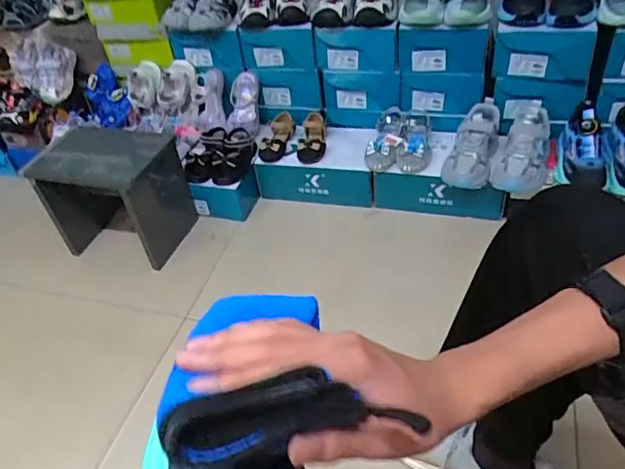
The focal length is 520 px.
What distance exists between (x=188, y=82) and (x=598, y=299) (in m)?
1.378

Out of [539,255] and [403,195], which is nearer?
[539,255]

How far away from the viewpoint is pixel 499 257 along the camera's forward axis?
1190 millimetres

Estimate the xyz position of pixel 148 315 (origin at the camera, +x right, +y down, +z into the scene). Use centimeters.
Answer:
(-38.6, 19.1, 122.0)

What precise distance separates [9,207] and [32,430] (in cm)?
79.6

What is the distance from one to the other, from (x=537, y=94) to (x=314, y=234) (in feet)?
2.176

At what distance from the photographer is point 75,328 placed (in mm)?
1184

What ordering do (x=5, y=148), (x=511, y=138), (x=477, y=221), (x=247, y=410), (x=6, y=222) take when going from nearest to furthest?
(x=247, y=410), (x=511, y=138), (x=477, y=221), (x=6, y=222), (x=5, y=148)

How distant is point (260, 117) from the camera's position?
1.555 metres

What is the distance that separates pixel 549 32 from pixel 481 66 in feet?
0.581

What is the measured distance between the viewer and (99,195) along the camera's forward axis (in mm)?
1333

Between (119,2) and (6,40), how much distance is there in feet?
1.548

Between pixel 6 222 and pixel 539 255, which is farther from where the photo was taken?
pixel 6 222

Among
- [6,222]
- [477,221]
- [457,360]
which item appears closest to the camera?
[457,360]

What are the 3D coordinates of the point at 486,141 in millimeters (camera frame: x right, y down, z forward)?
(386, -208, 1155)

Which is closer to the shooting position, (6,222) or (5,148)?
(6,222)

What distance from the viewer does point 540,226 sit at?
3.744ft

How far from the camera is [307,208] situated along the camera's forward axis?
4.763 feet

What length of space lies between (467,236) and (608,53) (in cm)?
52.2

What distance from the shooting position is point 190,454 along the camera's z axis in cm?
25.4

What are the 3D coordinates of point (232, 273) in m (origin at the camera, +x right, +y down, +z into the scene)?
(-0.241, 0.119, 1.569)

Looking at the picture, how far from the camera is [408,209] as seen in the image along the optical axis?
1396 mm

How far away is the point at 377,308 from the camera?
148.9 cm
